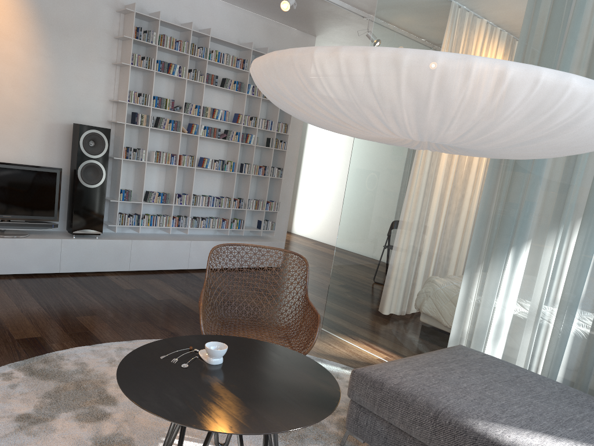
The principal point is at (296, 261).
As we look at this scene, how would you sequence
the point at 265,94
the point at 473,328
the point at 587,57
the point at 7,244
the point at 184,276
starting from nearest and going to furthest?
the point at 265,94
the point at 587,57
the point at 473,328
the point at 7,244
the point at 184,276

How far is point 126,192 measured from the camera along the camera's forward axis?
4928 millimetres

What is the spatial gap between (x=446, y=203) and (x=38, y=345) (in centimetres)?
268

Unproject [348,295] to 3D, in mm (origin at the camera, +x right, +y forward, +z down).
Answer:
(398, 3976, 261)

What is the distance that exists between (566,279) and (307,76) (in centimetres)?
199

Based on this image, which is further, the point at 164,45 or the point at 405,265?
the point at 164,45

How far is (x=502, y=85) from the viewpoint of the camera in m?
1.36

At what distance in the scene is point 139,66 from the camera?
472cm

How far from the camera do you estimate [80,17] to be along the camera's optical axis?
448 cm

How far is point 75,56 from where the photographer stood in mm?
4535

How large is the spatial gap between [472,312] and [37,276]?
140 inches

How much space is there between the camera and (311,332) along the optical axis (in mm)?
3075

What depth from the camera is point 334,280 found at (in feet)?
13.4

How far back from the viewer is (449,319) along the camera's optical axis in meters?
3.32

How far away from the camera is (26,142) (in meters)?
4.45

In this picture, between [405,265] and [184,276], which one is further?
[184,276]

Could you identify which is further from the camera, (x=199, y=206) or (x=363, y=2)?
(x=199, y=206)

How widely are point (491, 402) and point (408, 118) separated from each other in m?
1.29

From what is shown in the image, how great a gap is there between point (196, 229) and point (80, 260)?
4.73 feet

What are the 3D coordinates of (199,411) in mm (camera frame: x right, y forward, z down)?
(-318, 1668, 487)

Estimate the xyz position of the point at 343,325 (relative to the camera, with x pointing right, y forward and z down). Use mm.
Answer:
(362, 4023, 500)

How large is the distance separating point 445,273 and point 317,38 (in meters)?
4.10

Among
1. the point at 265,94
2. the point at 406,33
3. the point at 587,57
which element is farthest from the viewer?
the point at 406,33
